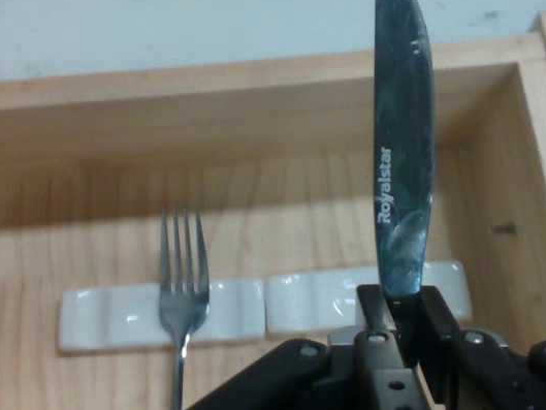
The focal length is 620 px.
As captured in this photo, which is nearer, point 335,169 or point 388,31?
point 388,31

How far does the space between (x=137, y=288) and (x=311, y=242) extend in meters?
0.099

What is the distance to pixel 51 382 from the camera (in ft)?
1.117

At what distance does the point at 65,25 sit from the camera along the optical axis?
17.32 inches

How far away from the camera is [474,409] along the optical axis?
0.392 feet

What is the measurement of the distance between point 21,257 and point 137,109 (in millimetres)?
124

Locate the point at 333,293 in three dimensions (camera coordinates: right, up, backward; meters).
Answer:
(0.033, -0.048, -0.336)

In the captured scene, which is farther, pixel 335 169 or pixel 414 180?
pixel 335 169

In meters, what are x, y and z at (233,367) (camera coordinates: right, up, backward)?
(-0.021, -0.087, -0.337)

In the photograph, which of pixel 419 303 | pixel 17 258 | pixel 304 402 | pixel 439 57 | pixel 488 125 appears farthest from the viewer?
pixel 17 258

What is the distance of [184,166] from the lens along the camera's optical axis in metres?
0.371

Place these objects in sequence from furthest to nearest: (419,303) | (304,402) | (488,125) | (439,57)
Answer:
(488,125), (439,57), (419,303), (304,402)

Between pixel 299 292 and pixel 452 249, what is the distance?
3.54 inches

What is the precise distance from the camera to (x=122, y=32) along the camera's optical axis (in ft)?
1.426

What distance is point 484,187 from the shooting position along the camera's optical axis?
346 millimetres

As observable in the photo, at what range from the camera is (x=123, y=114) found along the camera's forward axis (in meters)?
0.309

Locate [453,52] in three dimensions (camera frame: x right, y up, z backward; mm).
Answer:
(85, 72, -293)

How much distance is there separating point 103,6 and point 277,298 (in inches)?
9.74

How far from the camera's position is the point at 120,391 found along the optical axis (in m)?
0.336

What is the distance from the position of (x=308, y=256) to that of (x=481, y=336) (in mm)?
216

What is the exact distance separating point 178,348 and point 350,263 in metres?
0.104

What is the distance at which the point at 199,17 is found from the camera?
0.435m

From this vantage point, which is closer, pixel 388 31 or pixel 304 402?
pixel 304 402
